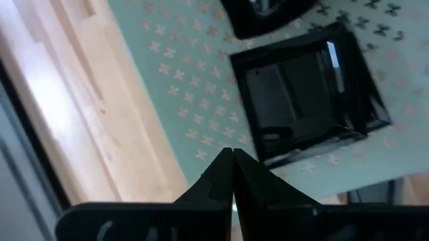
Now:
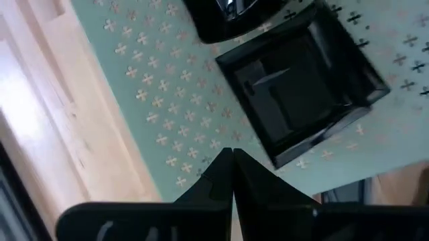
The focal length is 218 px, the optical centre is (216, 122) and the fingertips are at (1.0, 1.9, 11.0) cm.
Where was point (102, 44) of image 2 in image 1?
[136, 42]
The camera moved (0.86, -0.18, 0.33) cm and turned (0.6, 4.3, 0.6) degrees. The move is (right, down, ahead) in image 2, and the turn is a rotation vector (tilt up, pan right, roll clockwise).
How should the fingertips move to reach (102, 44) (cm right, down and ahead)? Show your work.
Same point in image 1: (136, 42)
Lens distortion: small, but the parallax is too slight for a reliable depth
Depth: about 13.8 cm
Right of the camera = (x - centre x) * depth / focal length = (102 - 216) * 13.8 / 218 = -7.2 cm
Down from the camera = (y - centre y) * depth / focal length = (44 - 122) * 13.8 / 218 = -4.9 cm
From the fingertips = (right, down, depth) - fingertips = (-7.2, -4.9, 13.8) - (1.0, 1.9, 11.0) = (-8.2, -6.8, 2.8) cm
If I closed now, would that point be between the fingertips? no
